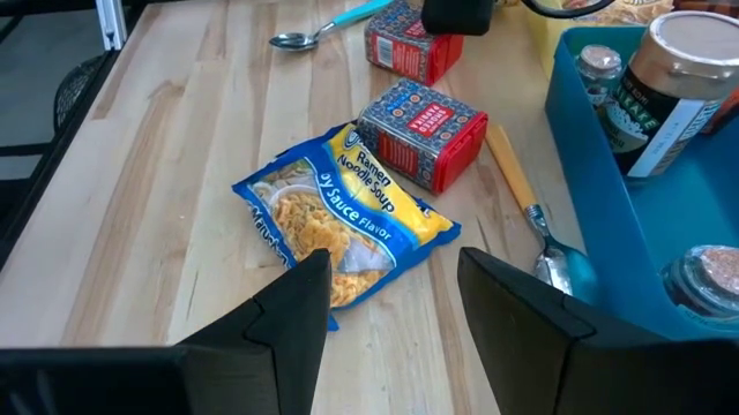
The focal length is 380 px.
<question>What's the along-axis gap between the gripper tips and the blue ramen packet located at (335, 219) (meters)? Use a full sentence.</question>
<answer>The forward offset of the blue ramen packet located at (335, 219) from the gripper's fingertips along the gripper's axis is 0.138 m.</answer>
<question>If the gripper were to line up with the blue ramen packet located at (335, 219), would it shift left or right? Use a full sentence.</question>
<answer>With respect to the fingers, the blue ramen packet located at (335, 219) is located on the left.</answer>
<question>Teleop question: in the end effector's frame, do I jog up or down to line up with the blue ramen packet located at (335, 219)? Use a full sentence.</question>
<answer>In the gripper's own frame, pointing straight at the blue ramen packet located at (335, 219) requires the gripper to move down.</answer>
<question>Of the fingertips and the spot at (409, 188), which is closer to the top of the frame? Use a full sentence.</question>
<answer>The spot at (409, 188) is nearer the top of the frame than the fingertips.</answer>
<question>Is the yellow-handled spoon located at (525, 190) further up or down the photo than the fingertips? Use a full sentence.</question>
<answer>The yellow-handled spoon located at (525, 190) is further up in the photo.</answer>
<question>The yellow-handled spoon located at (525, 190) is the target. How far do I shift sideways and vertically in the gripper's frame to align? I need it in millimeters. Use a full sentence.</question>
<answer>The in-plane displacement from the gripper axis to the yellow-handled spoon located at (525, 190) amounts to 112 mm right and 35 mm down.</answer>
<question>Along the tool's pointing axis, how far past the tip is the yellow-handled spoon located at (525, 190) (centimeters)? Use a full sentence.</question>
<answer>The yellow-handled spoon located at (525, 190) lies ahead of the gripper tips, along the gripper axis, by 18.1 cm.</answer>
